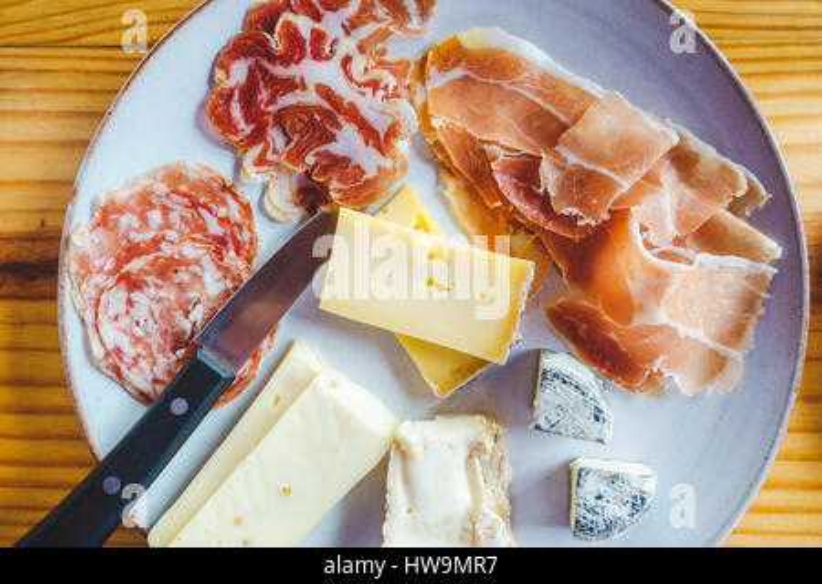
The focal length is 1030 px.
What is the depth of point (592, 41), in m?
0.392
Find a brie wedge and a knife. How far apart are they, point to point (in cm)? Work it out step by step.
Brie wedge: pixel (448, 486), depth: about 37.8 cm
Knife: pixel (183, 396), depth: about 36.9 cm
Offset across the image: about 10.1 cm
Depth offset = 37.8 - 36.9 = 0.9 cm
Total distance = sqrt(offset across the image^2 + depth offset^2) = sqrt(10.1^2 + 0.9^2) = 10.1 cm
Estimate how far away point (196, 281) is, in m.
0.388
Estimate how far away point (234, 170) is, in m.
0.395
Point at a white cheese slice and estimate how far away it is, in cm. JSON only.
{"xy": [296, 469], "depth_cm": 38.5}
